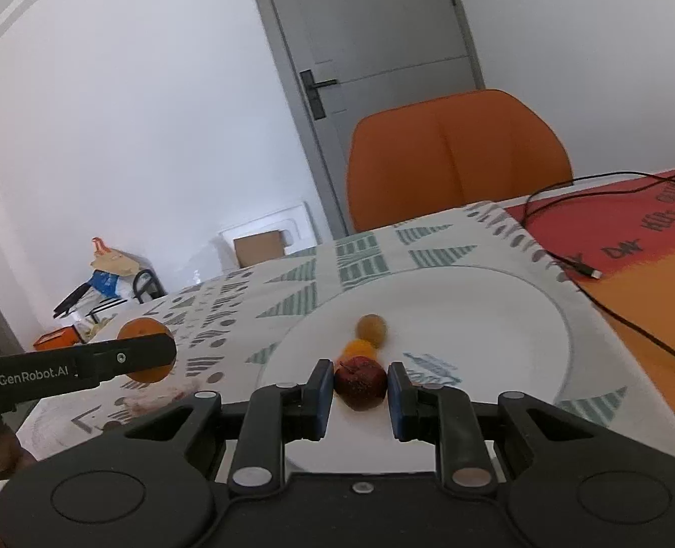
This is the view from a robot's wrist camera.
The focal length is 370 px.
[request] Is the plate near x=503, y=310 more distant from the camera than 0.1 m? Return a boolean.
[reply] True
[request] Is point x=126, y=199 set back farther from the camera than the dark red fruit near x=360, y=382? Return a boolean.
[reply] True
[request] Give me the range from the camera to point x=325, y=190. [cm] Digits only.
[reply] 169.0
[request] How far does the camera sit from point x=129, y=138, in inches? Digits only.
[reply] 62.5
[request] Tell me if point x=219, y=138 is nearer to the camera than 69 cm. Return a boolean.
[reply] False
